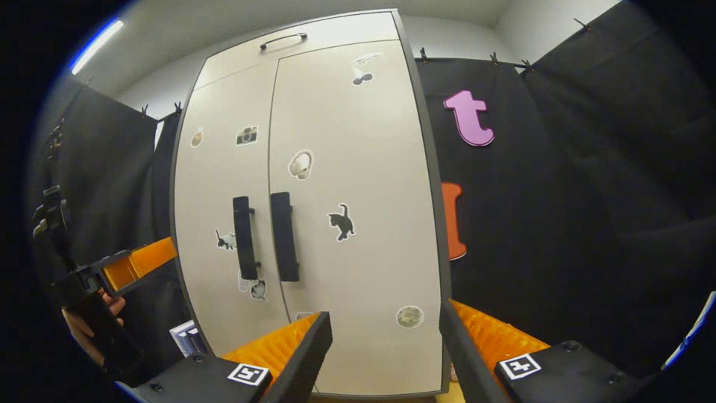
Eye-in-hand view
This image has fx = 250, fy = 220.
I'm trying to tell which is farther from the camera, the surface at column 286, row 180 or the surface at column 477, row 116. Answer: the surface at column 477, row 116
I'm trying to tell which is farther from the camera, the surface at column 485, row 205 or the surface at column 390, row 48. Answer: the surface at column 485, row 205
I'm trying to tell which is farther from the camera, the surface at column 294, row 349 or the surface at column 261, row 131. Answer: the surface at column 261, row 131
I want to know how far the surface at column 232, row 341 is from the camera. (in centimetres) Answer: 36.2 centimetres
